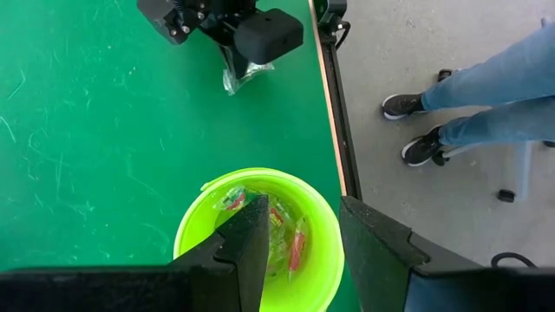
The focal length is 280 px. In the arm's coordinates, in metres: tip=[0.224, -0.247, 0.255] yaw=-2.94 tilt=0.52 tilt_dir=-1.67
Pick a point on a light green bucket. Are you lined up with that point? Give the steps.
Light green bucket: at (303, 295)
Spot straight below the gripper: (255, 202)
Gap right in the picture ≈ 0.040 m
Gap up in the picture ≈ -0.088 m
Picture right, in the arm's axes = (cos(yaw), sin(yaw)) = (cos(-2.94), sin(-2.94)) = (-0.980, -0.200)
Picture up, in the arm's axes = (-sin(yaw), cos(yaw)) = (0.200, -0.980)
Move = gap right × picture right + gap up × picture up = 0.040 × (-0.980, -0.200) + (-0.088) × (0.200, -0.980) = (-0.057, 0.078) m
Goal = tip + move = (0.224, -0.247) + (-0.057, 0.078) = (0.167, -0.169) m
Length of the move = √((-0.057)² + 0.078²) = 0.097 m
Lined up (within 0.02 m)? 0.097 ≥ 0.02, so no
